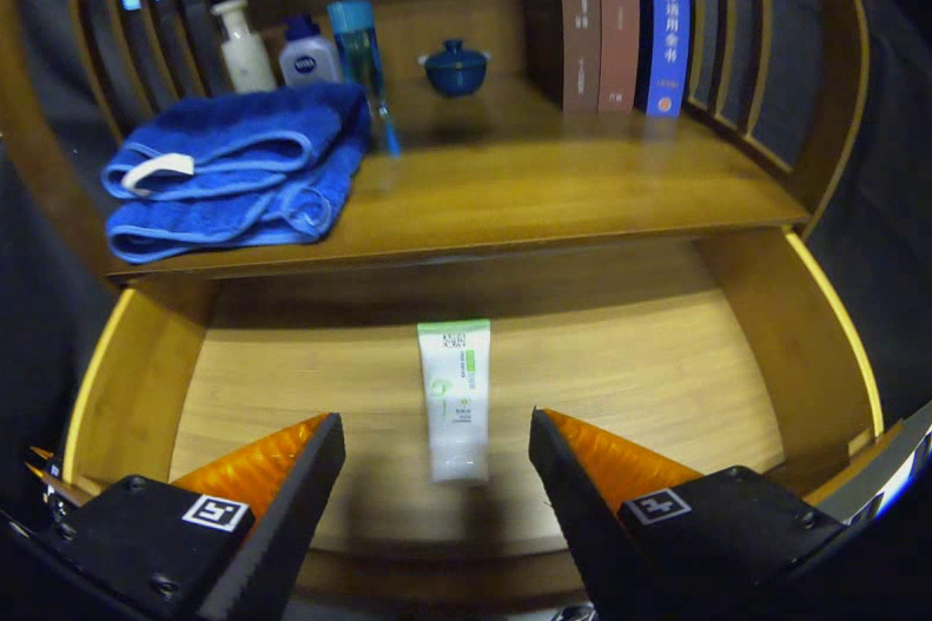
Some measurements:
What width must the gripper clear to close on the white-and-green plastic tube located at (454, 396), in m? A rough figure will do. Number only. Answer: 0.04
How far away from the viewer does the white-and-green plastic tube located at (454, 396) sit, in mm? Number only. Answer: 249
